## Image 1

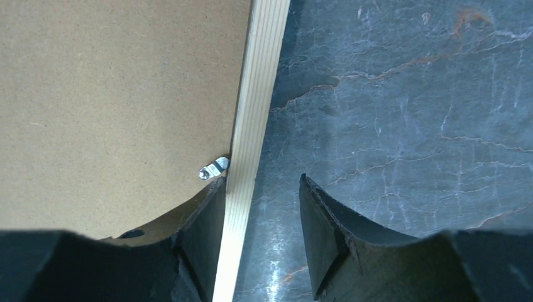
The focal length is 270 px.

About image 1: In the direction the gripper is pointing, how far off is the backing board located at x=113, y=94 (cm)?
3.0
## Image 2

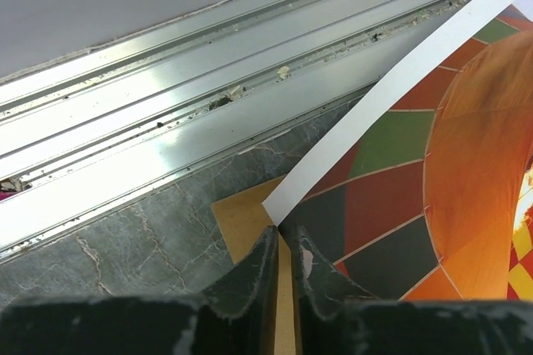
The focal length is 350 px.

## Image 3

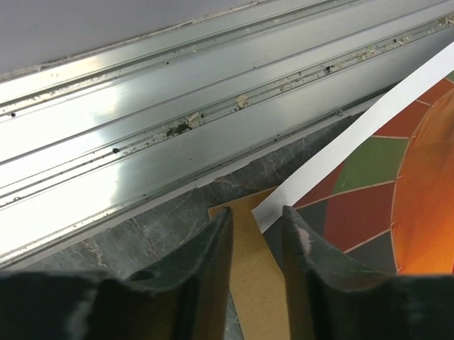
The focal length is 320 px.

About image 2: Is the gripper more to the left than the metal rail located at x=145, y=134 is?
No.
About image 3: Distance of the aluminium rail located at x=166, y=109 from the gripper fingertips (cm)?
7.3
